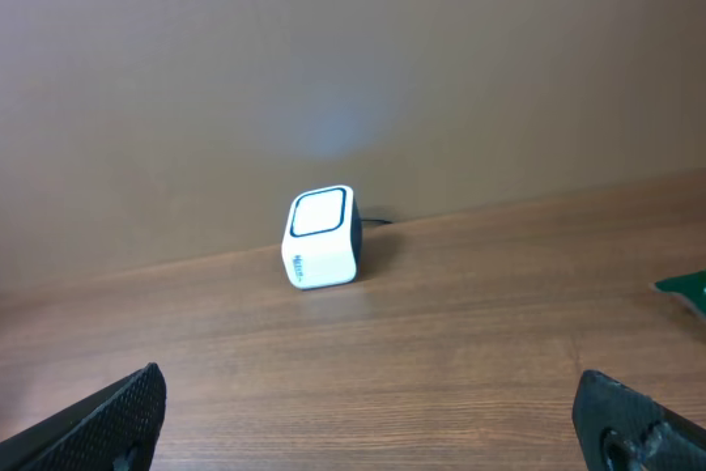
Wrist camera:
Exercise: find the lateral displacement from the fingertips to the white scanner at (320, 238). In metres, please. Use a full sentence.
To be in line with the white scanner at (320, 238), the fingertips should slide 0.061 metres left.
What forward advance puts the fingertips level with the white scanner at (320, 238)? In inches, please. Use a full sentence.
In the pointing direction, the distance still to close between the jaws and the white scanner at (320, 238) is 15.2 inches.
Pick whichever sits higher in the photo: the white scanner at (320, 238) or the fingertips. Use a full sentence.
In the photo, the white scanner at (320, 238) appears higher than the fingertips.
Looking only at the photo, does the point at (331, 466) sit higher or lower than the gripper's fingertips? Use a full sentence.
The point at (331, 466) is lower in the photo.
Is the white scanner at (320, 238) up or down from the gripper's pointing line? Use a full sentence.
In gripper coordinates, pointing straight at the white scanner at (320, 238) requires the gripper to move down.
